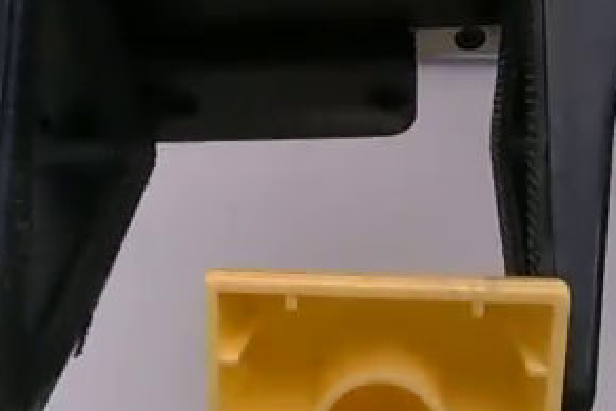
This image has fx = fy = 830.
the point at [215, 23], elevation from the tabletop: 0.230 m
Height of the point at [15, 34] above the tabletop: 0.257 m
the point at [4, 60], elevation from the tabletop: 0.256 m
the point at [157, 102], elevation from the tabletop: 0.216 m
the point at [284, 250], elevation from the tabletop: 0.000 m
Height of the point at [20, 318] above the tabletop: 0.237 m
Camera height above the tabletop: 0.318 m
